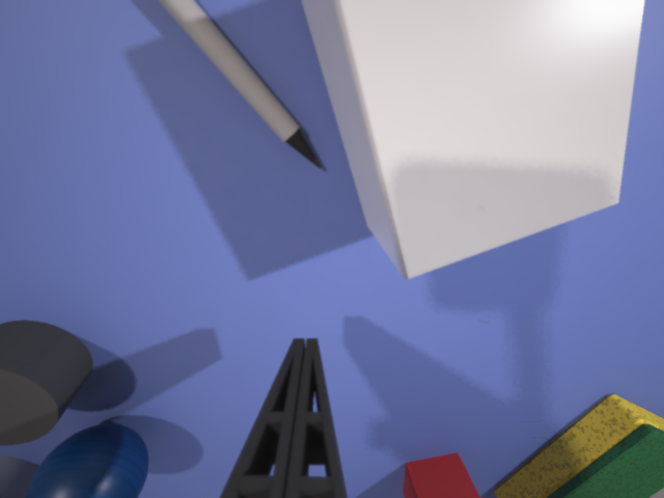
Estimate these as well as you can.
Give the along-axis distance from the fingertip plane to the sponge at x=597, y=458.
Roughly 1.5 in.
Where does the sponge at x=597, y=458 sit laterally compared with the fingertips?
Right by 6.6 in.
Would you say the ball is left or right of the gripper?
Left.
